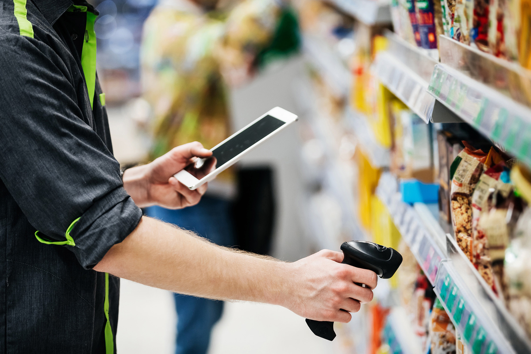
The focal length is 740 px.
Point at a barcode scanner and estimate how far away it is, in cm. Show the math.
Pixel: (364, 261)
Edge pixels: (314, 333), (381, 245)
Apparent size = √((381 − 314)² + (333 − 245)²) = 111 px
True size ≈ 16.4 cm
Distance = focal length × true size / apparent size = 740 × 16.4 / 111 = 109.3 cm
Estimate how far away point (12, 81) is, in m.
0.960
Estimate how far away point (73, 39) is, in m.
1.168
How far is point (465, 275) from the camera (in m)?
1.002
